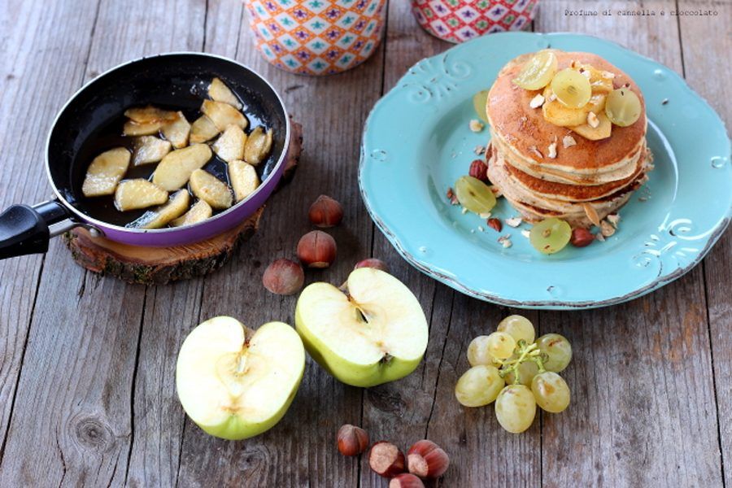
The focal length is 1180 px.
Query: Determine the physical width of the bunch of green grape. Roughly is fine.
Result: Something like 68 mm.
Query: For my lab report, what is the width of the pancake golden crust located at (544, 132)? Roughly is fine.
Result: The pancake golden crust located at (544, 132): about 91 mm.
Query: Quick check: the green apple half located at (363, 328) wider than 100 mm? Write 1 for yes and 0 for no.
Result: 0
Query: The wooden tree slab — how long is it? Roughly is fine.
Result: 134 mm.
